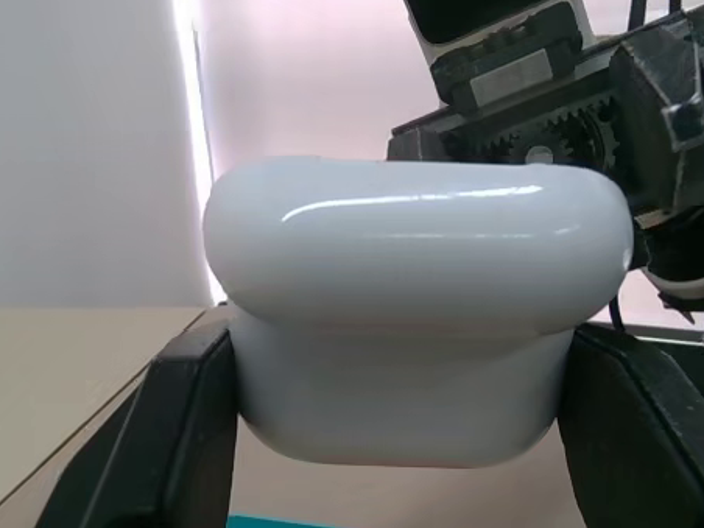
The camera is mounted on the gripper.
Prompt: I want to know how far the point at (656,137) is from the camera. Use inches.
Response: 4.2 in

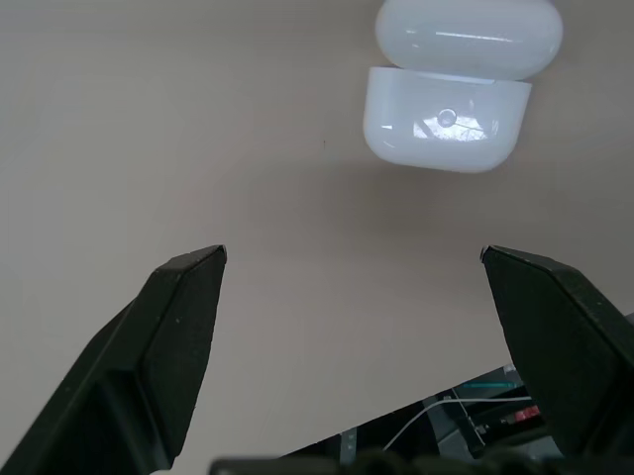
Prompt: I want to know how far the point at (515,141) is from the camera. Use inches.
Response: 4.9 in

